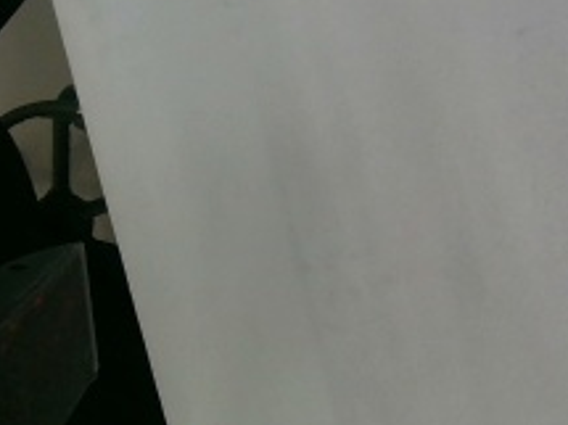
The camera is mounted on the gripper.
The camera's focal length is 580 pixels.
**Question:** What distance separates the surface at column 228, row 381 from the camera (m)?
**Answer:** Approximately 0.187 m.

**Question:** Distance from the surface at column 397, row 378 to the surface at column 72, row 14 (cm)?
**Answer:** Around 15.7 cm.

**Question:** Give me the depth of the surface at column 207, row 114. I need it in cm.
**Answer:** About 18.4 cm.

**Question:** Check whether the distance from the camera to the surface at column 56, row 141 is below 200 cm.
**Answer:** Yes.

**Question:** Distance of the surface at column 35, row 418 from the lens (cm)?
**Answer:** I'd say 7.6 cm.

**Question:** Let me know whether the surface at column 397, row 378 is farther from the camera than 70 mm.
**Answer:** Yes.

